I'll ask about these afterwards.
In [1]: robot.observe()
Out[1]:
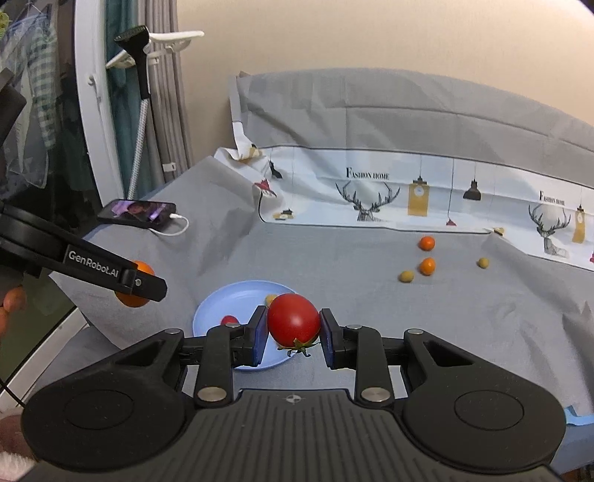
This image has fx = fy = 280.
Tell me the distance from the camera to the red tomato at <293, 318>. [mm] Its depth is about 125 millimetres.
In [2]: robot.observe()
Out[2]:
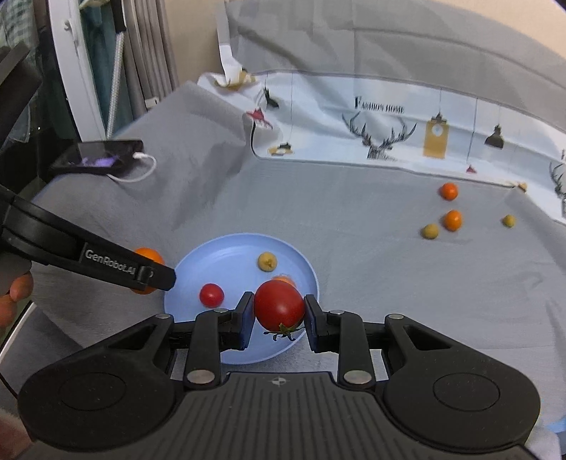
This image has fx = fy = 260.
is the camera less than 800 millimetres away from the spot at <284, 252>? Yes
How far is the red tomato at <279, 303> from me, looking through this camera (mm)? The depth is 124 millimetres.
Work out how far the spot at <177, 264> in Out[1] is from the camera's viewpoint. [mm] Roughly 472 millimetres.
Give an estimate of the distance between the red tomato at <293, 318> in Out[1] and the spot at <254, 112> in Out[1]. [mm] 822 millimetres or so.
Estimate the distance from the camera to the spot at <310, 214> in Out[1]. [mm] The camera is 812 millimetres from the spot at <310, 214> in Out[1].
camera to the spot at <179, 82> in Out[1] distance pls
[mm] Looks like 965 millimetres.
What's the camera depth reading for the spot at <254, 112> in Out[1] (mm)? Approximately 794 millimetres.
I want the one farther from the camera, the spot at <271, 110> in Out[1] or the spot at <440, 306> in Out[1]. The spot at <271, 110> in Out[1] is the farther one.
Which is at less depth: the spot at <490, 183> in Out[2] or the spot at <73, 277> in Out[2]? Closer: the spot at <73, 277> in Out[2]
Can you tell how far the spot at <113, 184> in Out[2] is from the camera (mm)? Looks like 306 millimetres.
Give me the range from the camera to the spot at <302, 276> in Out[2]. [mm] Somewhere near 352 millimetres.
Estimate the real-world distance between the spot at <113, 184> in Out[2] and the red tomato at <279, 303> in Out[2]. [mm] Just about 307 millimetres.
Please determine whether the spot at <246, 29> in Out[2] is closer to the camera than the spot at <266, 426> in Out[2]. No
